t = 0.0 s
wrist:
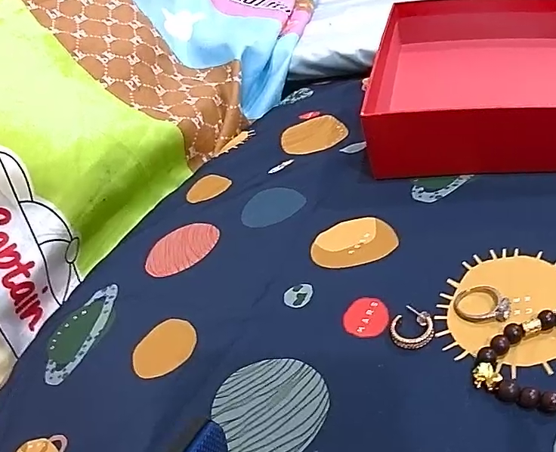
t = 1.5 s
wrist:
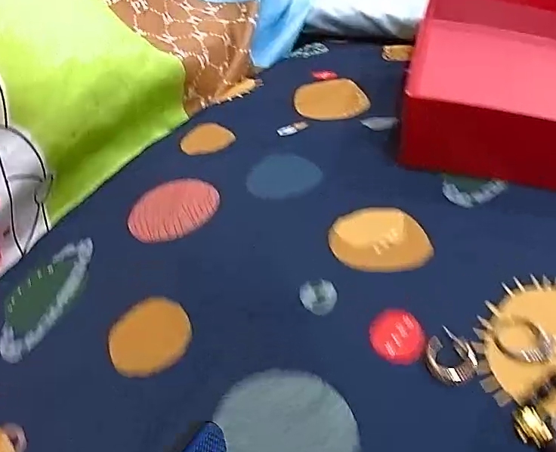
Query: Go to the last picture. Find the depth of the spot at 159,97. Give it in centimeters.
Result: It's about 31.6 cm away.
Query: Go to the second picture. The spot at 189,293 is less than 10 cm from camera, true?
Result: No.
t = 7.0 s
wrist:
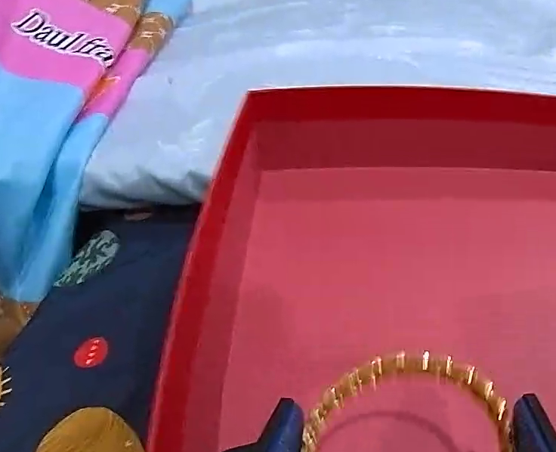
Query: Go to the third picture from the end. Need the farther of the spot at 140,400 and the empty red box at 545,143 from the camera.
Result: The more distant is the empty red box at 545,143.
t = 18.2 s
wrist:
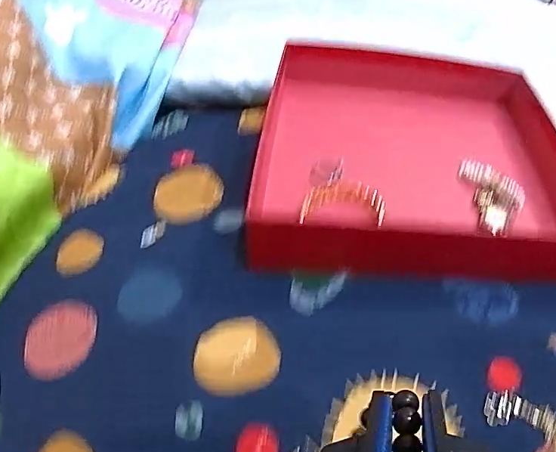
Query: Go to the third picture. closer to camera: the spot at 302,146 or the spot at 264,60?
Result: That would be the spot at 302,146.
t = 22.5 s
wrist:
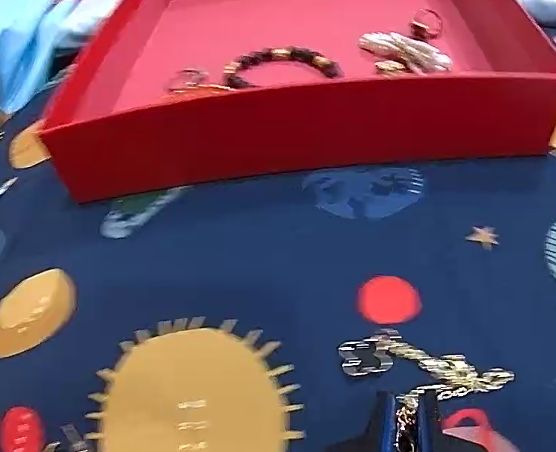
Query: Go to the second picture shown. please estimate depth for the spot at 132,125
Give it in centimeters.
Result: Roughly 30.0 cm.
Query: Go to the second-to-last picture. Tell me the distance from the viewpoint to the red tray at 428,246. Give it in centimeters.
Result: 26.2 cm from the camera.
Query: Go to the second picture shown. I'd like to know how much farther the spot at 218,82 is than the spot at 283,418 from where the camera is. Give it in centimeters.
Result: I'd say 23.3 cm.
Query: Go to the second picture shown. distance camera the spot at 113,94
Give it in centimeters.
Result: Its depth is about 27.6 cm.
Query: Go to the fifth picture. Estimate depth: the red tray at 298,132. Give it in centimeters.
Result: Estimated at 19.2 cm.
